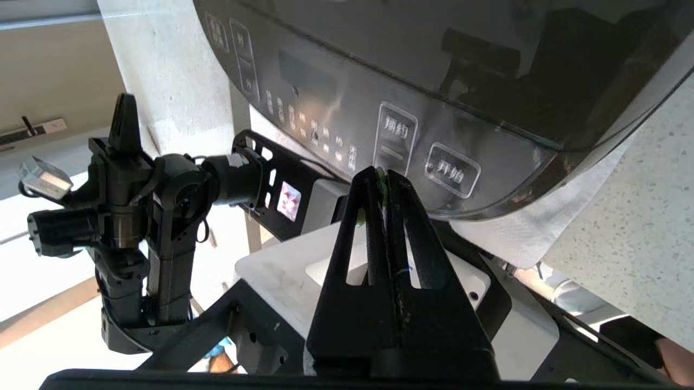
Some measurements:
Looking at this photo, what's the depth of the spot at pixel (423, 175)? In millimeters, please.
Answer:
about 152 millimeters
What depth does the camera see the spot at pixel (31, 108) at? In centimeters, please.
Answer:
about 210.5 centimeters
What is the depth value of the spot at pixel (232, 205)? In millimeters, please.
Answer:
about 634 millimeters
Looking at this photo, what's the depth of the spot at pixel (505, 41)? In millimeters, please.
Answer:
about 107 millimeters
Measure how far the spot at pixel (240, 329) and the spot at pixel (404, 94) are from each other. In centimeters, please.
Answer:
about 22.2 centimeters
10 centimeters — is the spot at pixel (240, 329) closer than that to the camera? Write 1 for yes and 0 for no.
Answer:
0
